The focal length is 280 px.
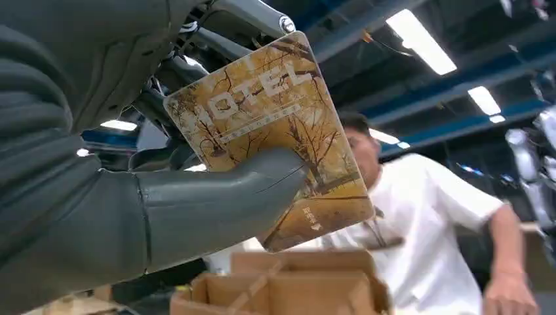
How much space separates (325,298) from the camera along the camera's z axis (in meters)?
0.23

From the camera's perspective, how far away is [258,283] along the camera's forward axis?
0.871ft

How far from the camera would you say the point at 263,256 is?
0.31 metres

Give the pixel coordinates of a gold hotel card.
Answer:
[275, 131]
